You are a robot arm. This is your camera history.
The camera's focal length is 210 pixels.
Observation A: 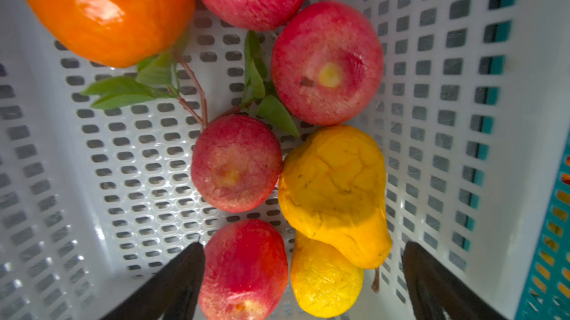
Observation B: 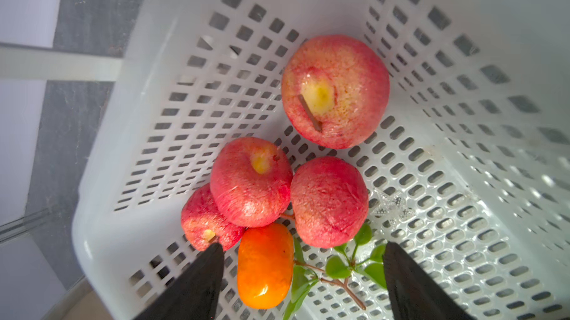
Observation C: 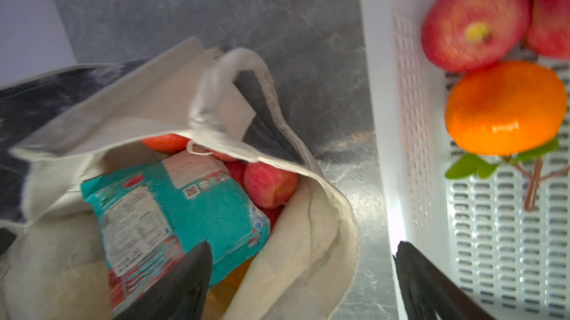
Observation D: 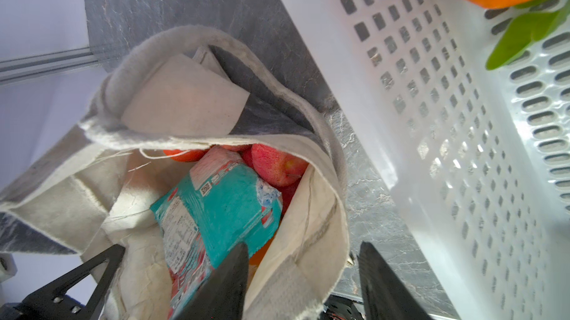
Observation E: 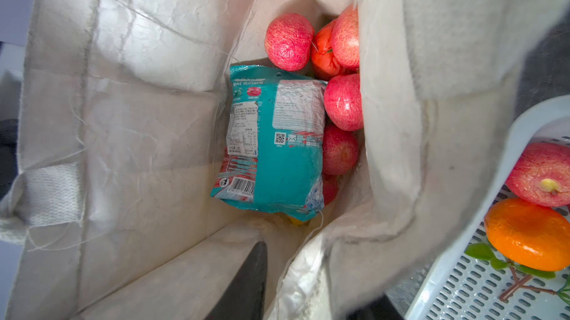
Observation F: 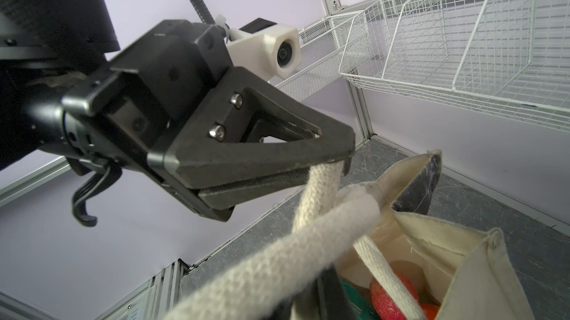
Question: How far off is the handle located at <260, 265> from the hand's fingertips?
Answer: 4.3 centimeters

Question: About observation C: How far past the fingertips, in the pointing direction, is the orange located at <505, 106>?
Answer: 5.7 centimeters

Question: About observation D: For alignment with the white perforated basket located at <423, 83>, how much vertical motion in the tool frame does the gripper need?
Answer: Up: 6.3 centimeters

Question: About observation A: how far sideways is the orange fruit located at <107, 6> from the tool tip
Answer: Left: 7.0 centimeters

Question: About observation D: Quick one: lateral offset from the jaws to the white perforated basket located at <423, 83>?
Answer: Right: 5.7 centimeters

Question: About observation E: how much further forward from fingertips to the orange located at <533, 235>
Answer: 6.8 centimeters

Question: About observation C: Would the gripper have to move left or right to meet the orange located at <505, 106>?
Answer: Right

